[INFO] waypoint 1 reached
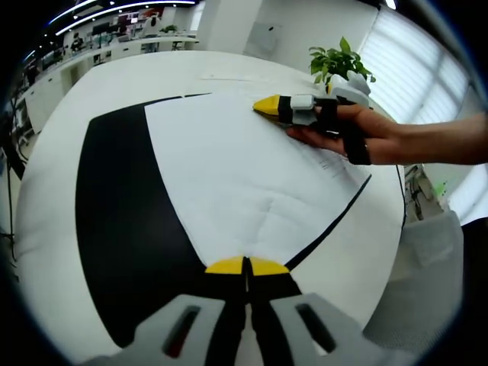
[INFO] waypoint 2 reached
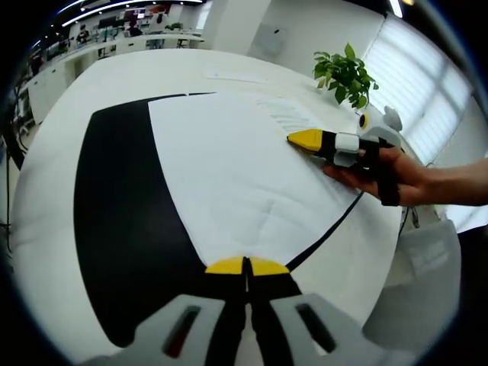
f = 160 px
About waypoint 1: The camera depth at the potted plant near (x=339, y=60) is 0.563 m.
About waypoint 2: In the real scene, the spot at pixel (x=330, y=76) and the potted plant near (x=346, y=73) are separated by 0.109 m, point to point.
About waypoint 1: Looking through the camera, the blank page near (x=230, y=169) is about 0.175 m away.
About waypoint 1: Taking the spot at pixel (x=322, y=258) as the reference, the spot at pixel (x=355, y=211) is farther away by 0.060 m.
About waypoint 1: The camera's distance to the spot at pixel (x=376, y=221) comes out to 0.203 m.
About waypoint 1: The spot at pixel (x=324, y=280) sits 0.128 m from the camera.
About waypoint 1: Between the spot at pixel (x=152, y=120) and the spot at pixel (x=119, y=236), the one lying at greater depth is the spot at pixel (x=152, y=120).
